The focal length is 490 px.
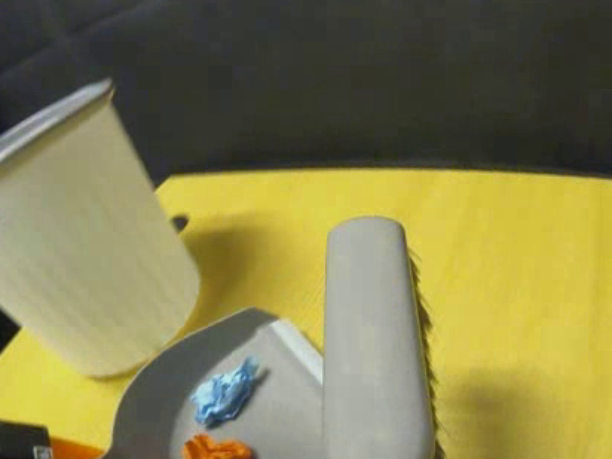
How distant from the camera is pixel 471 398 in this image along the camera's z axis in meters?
0.233

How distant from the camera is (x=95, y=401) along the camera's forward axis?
0.326m

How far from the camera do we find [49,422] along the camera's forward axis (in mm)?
319

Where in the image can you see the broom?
(375, 381)

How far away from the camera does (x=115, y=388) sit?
0.334 metres

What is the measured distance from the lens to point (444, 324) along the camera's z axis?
0.283 meters
